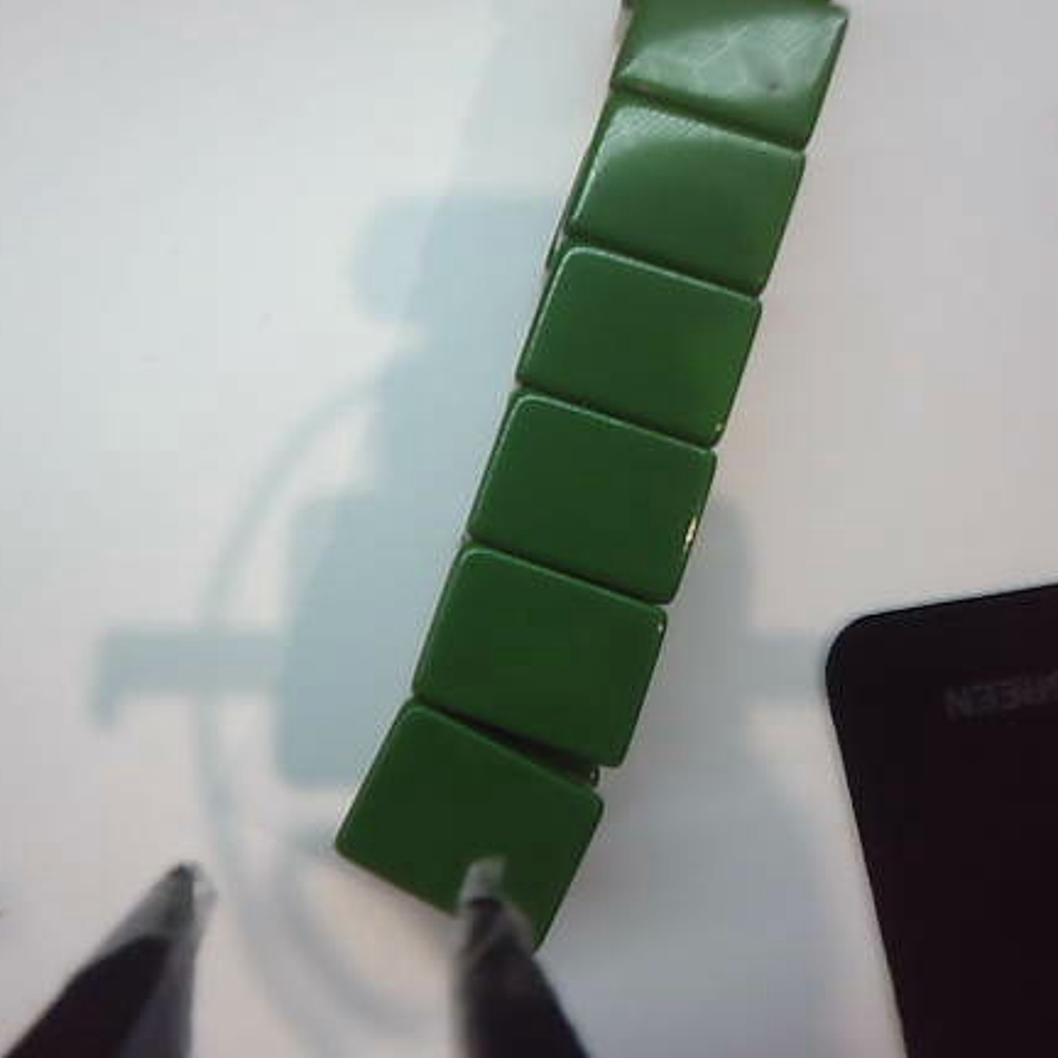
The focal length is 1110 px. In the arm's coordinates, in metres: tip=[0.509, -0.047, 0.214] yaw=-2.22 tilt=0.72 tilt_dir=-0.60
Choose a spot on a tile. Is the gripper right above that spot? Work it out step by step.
Tile: pixel (449, 799)
Spot straight below the gripper: (410, 803)
Gap right in the image: about 0.007 m
Gap up in the image: about 0.001 m
Image right, in the arm's axes = (cos(yaw), sin(yaw)) = (cos(-2.22), sin(-2.22)) = (-0.605, -0.797)
Image up, in the arm's axes = (-sin(yaw), cos(yaw)) = (0.797, -0.605)
Move = gap right * image right + gap up * image up = 0.007 * (-0.605, -0.797) + 0.001 * (0.797, -0.605) = (-0.003, -0.006) m
New position = tip + move = (0.509, -0.047) + (-0.003, -0.006) = (0.506, -0.053) m
Length of the move = sqrt((-0.003)^2 + (-0.006)^2) = 0.007 m
Lined up (within 0.02 m)? 0.007 < 0.02, so yes
